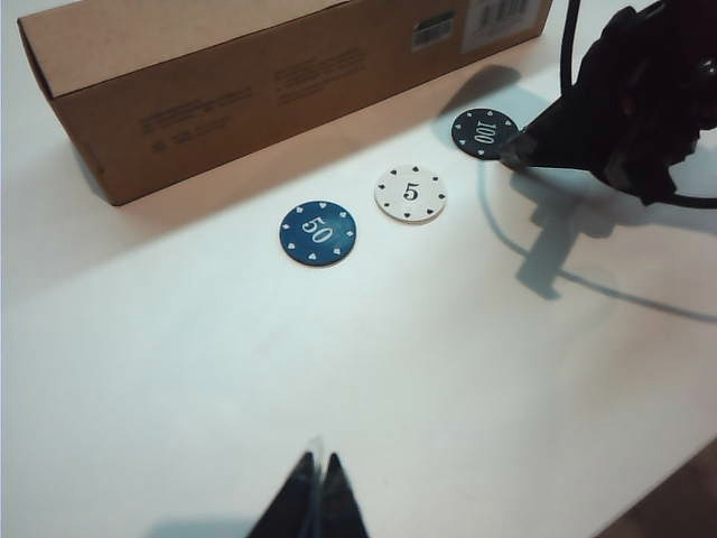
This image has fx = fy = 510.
Estimate the camera's range to the point at 546,197. Round it. Say it as you would aloud.
twenty-seven centimetres
Please report the distance between the lens and the point at 444,61. Round it. Say it as you would aloud.
thirty-one centimetres
Roughly how far is the point at 276,29 from the point at 239,339 in the actual scene? Round it. Say it as you would aloud.
fourteen centimetres
Is the point at 171,44 nearer to the point the photo was taken from than the point at 296,110?
yes
